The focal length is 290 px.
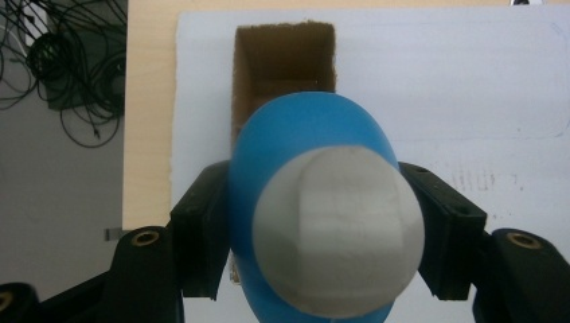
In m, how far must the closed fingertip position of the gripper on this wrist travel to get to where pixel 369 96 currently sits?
0.39

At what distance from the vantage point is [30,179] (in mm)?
1189

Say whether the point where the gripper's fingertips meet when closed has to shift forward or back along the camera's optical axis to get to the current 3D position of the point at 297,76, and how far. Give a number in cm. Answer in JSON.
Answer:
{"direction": "forward", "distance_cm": 29.7}

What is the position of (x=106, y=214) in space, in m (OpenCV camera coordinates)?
(-0.713, 0.211, 1.160)

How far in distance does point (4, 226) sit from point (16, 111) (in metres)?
0.48

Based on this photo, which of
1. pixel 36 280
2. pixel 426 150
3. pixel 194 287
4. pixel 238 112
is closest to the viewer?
pixel 194 287

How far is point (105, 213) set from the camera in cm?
116.0

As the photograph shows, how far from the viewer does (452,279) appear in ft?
0.25

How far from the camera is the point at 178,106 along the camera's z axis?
46.6 centimetres

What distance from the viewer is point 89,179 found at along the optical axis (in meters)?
1.18

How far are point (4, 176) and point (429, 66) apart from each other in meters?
1.58

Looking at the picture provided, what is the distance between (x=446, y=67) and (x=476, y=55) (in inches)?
2.04

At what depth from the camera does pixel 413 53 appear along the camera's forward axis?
1.527 ft

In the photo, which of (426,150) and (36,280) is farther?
(36,280)

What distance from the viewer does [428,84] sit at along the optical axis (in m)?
0.46

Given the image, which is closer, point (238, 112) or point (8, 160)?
point (238, 112)

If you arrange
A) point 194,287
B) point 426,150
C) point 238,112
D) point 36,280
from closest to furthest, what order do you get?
point 194,287, point 238,112, point 426,150, point 36,280

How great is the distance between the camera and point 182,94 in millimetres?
467

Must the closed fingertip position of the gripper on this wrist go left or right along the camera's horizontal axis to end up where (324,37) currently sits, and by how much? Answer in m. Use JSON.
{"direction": "right", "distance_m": 0.032}

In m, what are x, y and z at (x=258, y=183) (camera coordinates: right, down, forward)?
(-0.007, 0.006, 0.079)

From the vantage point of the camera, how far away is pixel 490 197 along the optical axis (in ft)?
1.49

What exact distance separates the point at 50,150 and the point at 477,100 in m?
1.47

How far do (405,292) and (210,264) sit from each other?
0.46m

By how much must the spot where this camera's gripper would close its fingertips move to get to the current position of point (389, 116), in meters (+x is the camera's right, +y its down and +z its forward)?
(0.155, -0.079, 0.347)

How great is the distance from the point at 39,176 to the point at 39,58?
0.48 metres

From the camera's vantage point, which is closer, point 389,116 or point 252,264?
point 252,264

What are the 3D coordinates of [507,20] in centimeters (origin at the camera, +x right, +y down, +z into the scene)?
(35.7, -22.7, 46.6)
